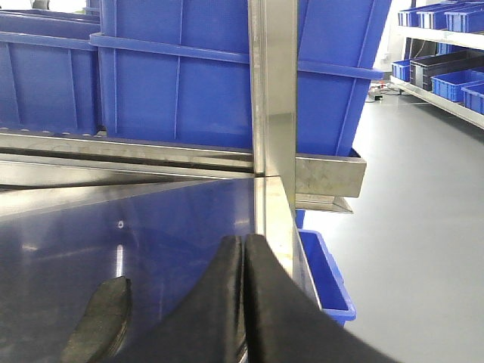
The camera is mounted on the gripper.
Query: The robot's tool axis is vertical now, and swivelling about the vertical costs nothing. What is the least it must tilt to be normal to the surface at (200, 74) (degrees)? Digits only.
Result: 85
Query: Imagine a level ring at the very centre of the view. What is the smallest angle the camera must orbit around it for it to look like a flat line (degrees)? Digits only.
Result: 25
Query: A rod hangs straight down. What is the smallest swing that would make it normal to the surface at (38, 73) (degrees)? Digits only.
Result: 84
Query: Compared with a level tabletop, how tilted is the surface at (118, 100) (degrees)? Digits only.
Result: 85
